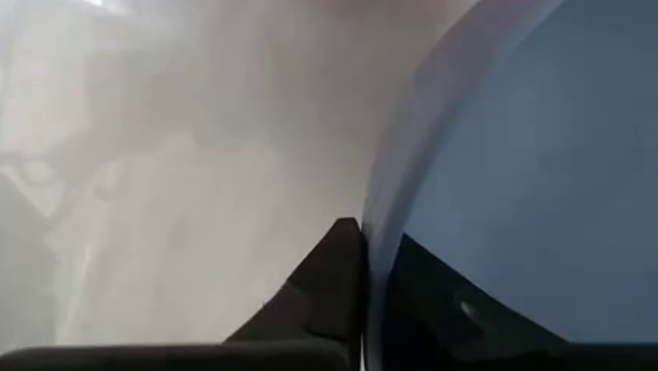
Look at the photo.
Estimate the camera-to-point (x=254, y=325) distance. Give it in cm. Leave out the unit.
6.4
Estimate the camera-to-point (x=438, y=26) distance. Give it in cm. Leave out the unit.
19.1
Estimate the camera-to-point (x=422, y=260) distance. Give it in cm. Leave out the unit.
8.5
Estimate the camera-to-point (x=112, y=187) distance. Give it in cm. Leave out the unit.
17.7
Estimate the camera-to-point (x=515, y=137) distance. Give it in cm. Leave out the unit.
12.0
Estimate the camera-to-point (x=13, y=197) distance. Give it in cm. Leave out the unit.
16.9
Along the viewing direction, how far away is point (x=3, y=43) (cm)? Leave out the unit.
15.0
